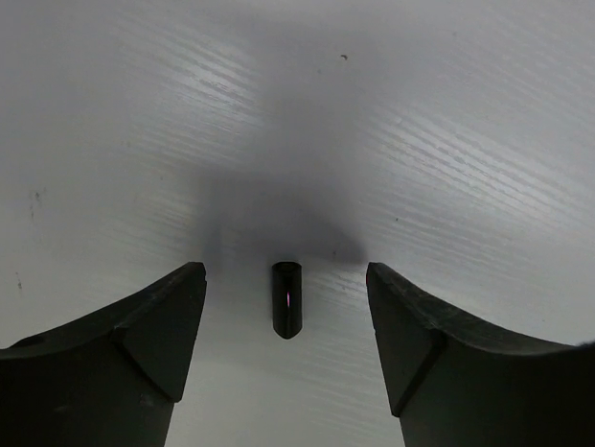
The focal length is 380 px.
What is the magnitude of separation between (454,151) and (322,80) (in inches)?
2.18

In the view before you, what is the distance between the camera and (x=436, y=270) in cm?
15.5

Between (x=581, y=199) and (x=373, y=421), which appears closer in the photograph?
(x=581, y=199)

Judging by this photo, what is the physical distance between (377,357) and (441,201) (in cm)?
7.6

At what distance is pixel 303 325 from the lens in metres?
0.163

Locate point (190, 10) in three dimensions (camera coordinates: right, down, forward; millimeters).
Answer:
(-35, -69, 122)

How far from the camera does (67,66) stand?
127 millimetres

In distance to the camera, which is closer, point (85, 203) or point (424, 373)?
point (424, 373)

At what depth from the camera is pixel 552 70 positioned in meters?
0.130

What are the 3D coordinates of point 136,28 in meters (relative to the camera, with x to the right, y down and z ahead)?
(-0.053, -0.064, 0.123)

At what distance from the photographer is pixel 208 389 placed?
0.571 ft

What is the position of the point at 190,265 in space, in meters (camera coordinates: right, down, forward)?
(-0.040, 0.016, 0.140)

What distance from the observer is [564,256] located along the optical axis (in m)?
0.154

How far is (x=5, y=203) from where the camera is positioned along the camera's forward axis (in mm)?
143

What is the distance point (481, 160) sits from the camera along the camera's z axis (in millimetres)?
140

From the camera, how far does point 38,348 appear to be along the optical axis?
0.218 feet

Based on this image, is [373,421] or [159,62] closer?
[159,62]

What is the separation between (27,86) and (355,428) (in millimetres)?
200

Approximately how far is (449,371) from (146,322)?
0.070m

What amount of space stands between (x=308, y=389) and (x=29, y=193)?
0.144 meters

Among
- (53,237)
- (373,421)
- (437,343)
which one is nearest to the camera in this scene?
(437,343)

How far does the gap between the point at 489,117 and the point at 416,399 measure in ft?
0.333

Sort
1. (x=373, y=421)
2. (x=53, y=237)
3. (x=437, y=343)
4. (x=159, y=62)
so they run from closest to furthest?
1. (x=437, y=343)
2. (x=159, y=62)
3. (x=53, y=237)
4. (x=373, y=421)
